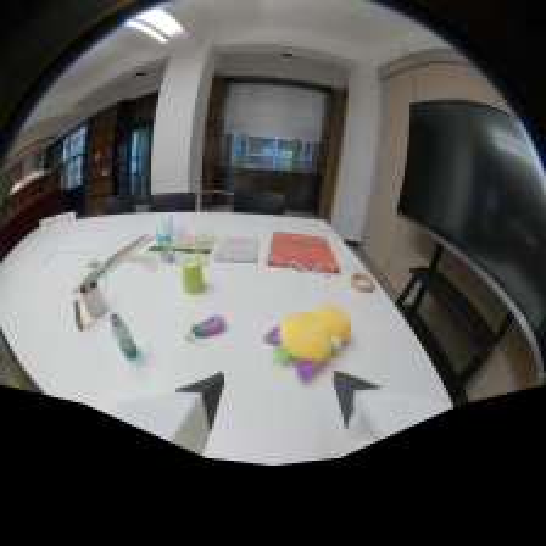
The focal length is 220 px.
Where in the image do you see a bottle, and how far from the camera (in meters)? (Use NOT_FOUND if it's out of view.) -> column 123, row 337, 0.351 metres
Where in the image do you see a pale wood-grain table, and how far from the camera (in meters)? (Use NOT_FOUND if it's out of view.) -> NOT_FOUND
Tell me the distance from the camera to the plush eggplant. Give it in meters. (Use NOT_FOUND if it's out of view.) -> 0.479
